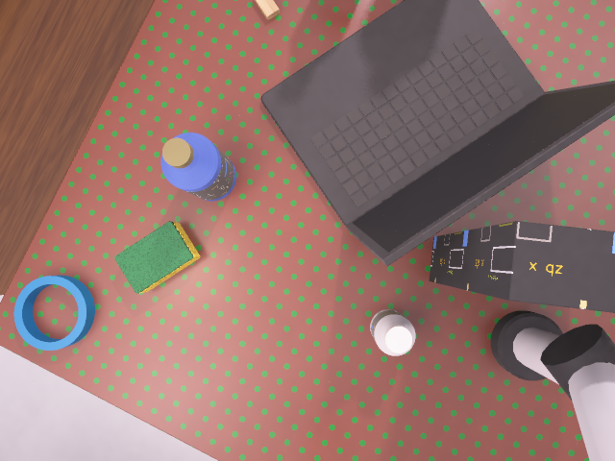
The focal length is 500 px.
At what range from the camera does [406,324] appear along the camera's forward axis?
58.1 cm

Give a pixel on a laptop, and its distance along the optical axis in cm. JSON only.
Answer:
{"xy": [425, 121], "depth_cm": 65.7}

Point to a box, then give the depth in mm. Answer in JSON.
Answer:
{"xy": [530, 264], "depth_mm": 366}

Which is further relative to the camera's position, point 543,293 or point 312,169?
point 312,169

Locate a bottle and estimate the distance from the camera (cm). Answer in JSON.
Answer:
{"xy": [392, 332], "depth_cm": 55.9}

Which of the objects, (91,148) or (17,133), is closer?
(91,148)

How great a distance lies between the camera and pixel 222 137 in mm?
681

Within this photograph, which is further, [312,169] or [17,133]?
[17,133]

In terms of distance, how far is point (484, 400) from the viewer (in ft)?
2.124

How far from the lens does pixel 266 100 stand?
0.669m

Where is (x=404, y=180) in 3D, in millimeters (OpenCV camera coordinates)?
(127, -66, 655)

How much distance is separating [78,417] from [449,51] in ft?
4.960

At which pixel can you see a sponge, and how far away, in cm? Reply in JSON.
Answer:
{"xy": [157, 256], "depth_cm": 63.7}

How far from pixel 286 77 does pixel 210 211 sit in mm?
211

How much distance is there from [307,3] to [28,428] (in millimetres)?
1548

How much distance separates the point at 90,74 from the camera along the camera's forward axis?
0.833 meters

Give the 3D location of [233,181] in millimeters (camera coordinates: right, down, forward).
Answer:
(-99, -64, 660)

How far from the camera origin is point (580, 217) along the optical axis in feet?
2.148

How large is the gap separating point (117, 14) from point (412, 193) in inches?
23.14

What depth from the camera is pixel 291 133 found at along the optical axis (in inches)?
26.18

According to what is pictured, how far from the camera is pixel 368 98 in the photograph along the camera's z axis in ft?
2.176
